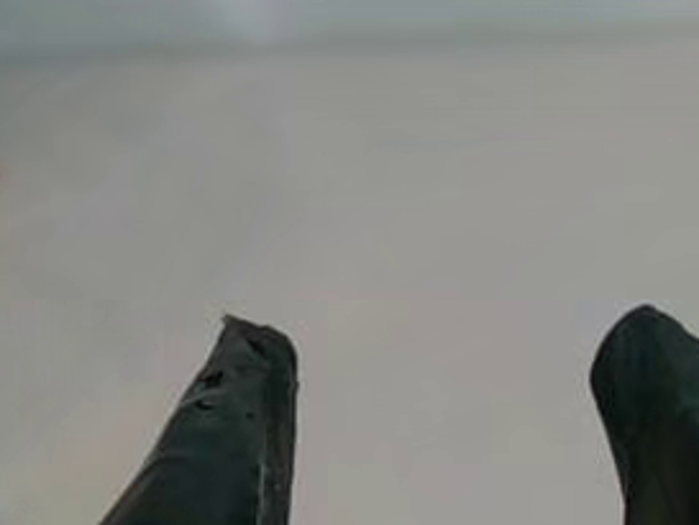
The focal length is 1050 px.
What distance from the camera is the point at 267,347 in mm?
97

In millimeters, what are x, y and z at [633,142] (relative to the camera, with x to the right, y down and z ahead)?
(248, -105, 917)

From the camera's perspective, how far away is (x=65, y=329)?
0.85 m

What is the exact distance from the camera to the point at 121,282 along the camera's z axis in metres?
0.88

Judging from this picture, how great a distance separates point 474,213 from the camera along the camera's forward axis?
33.99 inches

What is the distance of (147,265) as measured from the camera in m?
0.90

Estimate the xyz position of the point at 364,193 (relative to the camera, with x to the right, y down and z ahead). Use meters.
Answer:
(0.013, -0.060, 0.909)

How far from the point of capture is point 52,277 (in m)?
0.91

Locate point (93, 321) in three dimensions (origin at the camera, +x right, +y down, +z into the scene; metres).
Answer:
(-0.209, 0.048, 0.853)

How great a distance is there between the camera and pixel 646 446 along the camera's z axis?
90 millimetres

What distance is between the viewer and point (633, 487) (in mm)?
93

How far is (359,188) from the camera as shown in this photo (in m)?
0.92
